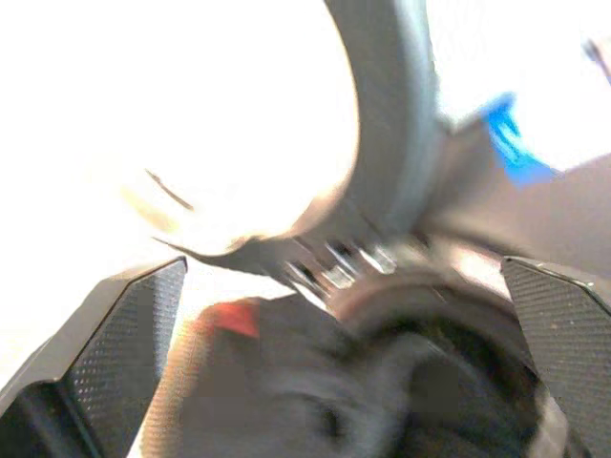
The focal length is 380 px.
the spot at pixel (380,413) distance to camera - 406 mm
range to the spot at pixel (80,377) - 62 mm
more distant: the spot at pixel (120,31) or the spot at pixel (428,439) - The spot at pixel (428,439)
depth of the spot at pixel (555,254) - 258 mm
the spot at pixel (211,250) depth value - 347 mm
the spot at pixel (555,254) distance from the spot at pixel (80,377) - 290 mm
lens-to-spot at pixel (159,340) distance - 95 mm
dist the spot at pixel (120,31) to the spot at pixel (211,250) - 184 mm
